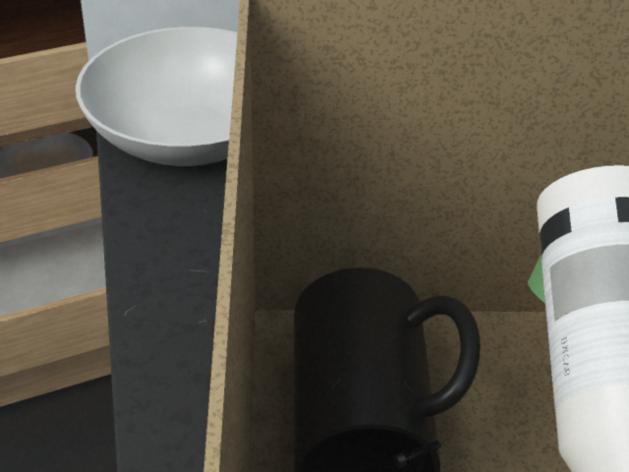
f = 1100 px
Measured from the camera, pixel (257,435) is twenty-four inches away.
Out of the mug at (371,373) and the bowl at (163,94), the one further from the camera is the bowl.
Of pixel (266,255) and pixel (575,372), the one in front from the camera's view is pixel (575,372).
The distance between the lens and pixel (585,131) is twenty-three inches.
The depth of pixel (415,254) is twenty-six inches.
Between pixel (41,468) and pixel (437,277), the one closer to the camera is pixel (437,277).
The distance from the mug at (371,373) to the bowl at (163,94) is fifteen inches.
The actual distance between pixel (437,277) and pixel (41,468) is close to forty-nine inches.
